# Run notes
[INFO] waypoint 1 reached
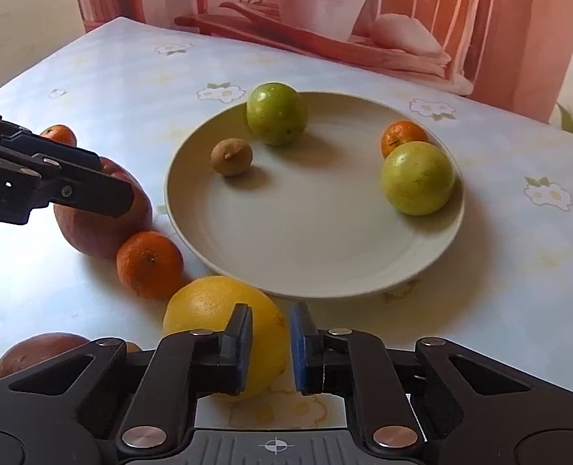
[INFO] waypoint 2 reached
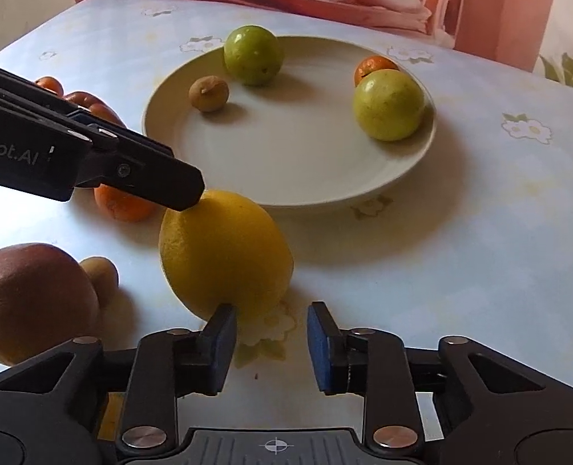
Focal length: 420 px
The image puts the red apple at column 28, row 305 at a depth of 15.1cm.
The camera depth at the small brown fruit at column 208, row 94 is 28.7cm.
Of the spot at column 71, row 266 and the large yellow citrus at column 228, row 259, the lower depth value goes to the large yellow citrus at column 228, row 259.
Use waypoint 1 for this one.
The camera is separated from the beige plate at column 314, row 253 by 25.8cm.
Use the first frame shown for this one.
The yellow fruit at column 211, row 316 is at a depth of 15.5cm.
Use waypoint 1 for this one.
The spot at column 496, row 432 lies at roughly 5.5cm from the camera.
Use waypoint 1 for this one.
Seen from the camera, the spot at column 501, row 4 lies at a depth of 38.4cm.
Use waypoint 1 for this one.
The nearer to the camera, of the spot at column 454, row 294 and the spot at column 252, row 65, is the spot at column 454, row 294.
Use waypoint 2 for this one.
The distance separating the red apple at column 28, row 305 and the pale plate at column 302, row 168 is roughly 17.6cm.
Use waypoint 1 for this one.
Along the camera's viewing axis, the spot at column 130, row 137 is 34.8cm out.
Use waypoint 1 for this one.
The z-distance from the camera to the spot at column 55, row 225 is 28.3cm.
